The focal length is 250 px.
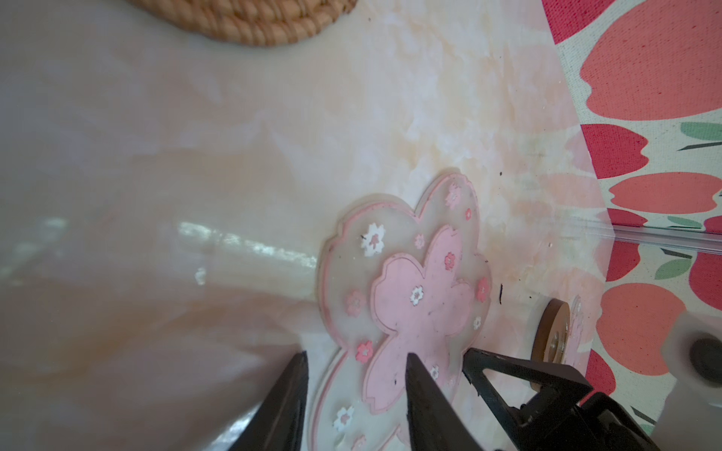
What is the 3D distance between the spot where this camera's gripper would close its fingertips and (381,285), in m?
0.033

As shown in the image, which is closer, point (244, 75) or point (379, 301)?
point (244, 75)

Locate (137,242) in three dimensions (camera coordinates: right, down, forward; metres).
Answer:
(-0.055, 0.005, 0.063)

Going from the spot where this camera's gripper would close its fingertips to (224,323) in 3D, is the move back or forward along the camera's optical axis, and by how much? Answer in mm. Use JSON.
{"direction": "back", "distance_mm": 17}

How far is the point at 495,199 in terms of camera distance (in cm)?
18.5

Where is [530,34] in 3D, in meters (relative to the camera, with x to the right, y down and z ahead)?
(0.130, -0.131, 0.189)

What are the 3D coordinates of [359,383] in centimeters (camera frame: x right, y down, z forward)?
(0.1, 7.0, 11.6)

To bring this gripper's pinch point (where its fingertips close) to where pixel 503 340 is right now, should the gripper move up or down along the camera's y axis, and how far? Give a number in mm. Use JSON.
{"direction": "down", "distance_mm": 50}

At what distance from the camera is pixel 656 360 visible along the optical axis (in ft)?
1.791

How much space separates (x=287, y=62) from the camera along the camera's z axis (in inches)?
3.18

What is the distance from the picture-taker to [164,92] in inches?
2.48

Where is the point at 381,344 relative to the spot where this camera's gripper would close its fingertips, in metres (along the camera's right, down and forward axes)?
(0.012, 0.006, 0.027)

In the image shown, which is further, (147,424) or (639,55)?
(639,55)

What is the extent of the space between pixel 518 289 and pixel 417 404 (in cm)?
20.9

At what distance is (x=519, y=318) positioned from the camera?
0.247 meters

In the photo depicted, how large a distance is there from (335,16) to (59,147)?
3.18 inches

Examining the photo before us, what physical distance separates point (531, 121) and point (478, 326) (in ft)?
0.530

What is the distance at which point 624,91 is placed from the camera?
0.295 m

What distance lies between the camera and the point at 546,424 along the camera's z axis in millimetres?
153

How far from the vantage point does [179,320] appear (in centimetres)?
7.0

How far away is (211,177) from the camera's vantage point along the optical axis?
0.234 ft

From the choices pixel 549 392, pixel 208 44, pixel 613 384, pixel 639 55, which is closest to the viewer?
pixel 208 44

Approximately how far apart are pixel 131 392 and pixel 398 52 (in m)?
0.141

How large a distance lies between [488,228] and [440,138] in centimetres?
8.3

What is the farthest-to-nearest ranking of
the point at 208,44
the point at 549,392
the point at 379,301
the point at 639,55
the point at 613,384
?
the point at 613,384 → the point at 639,55 → the point at 549,392 → the point at 379,301 → the point at 208,44

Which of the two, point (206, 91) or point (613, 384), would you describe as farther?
point (613, 384)

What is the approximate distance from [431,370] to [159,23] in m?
0.185
